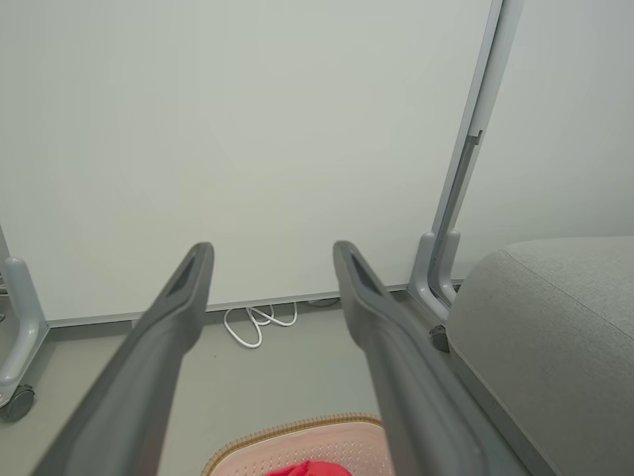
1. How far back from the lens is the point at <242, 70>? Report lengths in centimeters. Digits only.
56.6
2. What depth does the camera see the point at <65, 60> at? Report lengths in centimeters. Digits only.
47.0
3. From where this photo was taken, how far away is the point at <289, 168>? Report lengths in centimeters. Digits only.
68.2
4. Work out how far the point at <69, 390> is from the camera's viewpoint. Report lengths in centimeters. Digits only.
61.1
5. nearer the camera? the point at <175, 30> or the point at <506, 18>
point at <175, 30>
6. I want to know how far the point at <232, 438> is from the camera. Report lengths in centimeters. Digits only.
57.9
